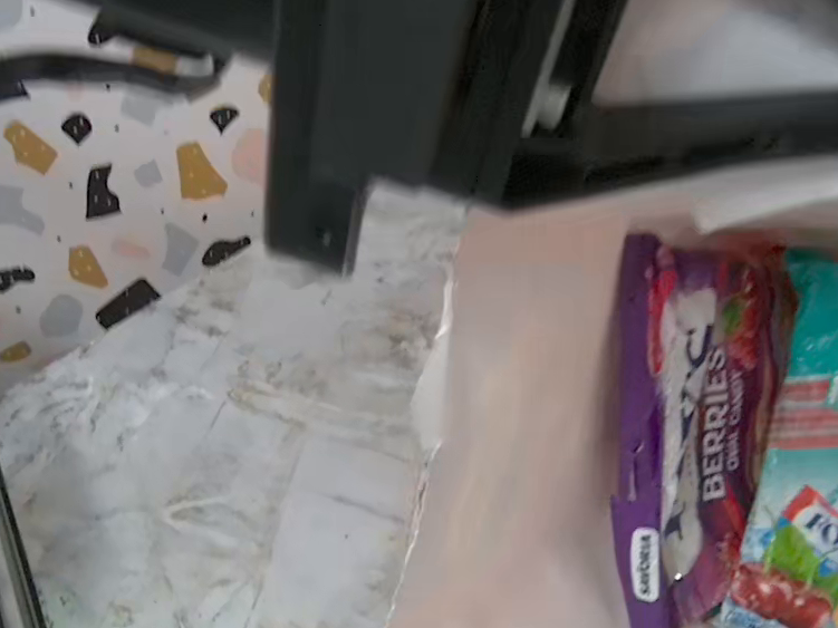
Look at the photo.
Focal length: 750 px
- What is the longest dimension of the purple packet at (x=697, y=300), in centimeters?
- roughly 12.6cm
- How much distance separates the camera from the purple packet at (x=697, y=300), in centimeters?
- roughly 24.8cm
